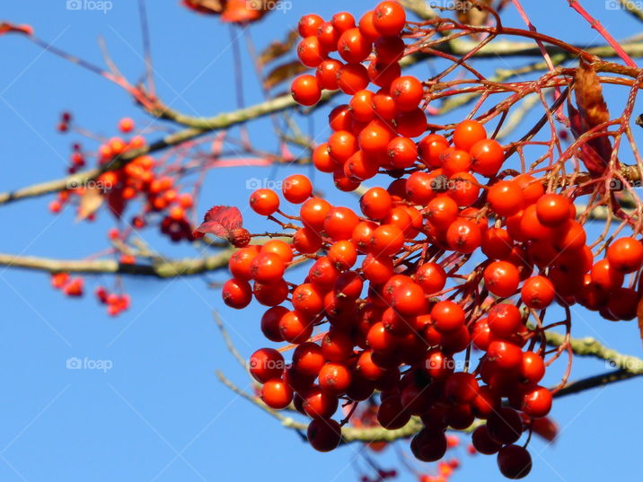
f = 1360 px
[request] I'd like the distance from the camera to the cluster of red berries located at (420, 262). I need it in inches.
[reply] Approx. 15.4 inches.
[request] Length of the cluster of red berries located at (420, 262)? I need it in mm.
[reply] Approx. 145 millimetres.
